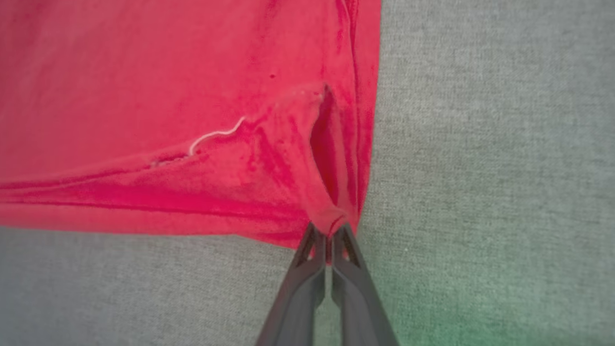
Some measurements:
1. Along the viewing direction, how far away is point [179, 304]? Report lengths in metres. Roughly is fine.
0.12
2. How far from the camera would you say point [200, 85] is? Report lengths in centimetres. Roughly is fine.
15
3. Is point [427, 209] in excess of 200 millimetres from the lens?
Nope.
